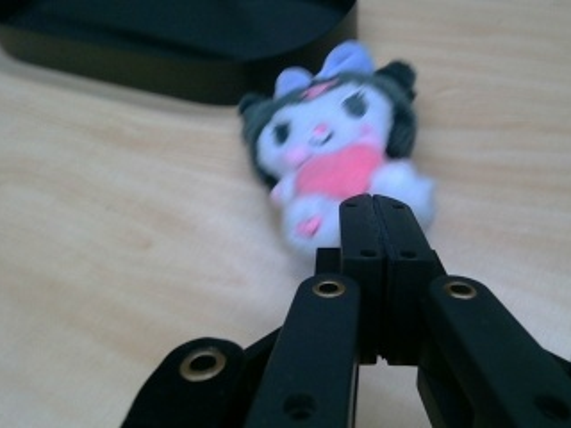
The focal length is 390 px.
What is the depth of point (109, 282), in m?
0.163
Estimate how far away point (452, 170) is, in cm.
19.4
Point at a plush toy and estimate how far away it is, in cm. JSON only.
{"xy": [329, 132], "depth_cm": 15.4}
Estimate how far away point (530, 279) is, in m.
0.155
